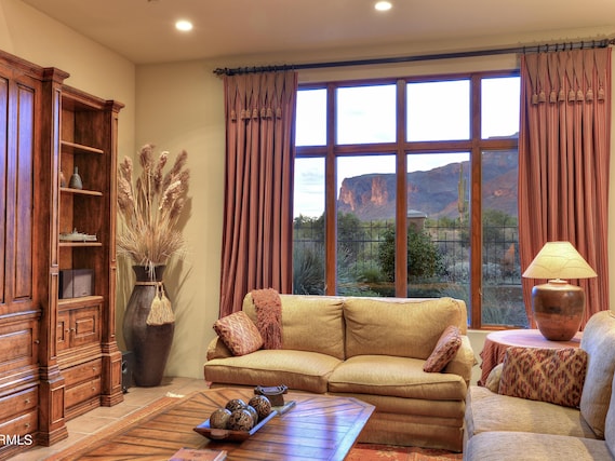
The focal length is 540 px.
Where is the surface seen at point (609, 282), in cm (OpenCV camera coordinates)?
(231, 40, 414)

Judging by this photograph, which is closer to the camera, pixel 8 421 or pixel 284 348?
pixel 8 421

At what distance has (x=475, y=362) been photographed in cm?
351

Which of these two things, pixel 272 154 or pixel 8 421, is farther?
pixel 272 154

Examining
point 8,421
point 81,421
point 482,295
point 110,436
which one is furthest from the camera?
point 482,295

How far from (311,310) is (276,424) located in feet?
5.77

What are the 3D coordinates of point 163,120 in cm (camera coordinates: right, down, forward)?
(-141, -108, 522)

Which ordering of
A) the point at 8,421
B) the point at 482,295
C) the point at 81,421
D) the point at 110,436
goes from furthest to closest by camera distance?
the point at 482,295 → the point at 81,421 → the point at 8,421 → the point at 110,436

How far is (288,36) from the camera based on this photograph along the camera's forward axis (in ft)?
14.8

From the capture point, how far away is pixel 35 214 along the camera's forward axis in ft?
11.4

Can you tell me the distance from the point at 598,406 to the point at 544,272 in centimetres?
144

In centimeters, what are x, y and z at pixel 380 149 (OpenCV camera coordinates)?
(65, -71, 472)

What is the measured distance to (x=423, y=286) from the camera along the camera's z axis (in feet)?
15.2

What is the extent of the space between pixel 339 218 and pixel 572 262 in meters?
1.96

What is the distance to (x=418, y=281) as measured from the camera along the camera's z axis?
4.63m

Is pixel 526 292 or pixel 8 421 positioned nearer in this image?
pixel 8 421

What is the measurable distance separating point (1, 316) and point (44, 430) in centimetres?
80

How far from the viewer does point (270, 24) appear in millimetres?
4262

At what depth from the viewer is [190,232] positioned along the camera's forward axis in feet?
16.8

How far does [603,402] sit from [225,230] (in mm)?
3378

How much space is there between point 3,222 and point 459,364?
296 cm

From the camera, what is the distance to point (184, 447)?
6.92 feet

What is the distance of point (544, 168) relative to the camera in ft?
14.0
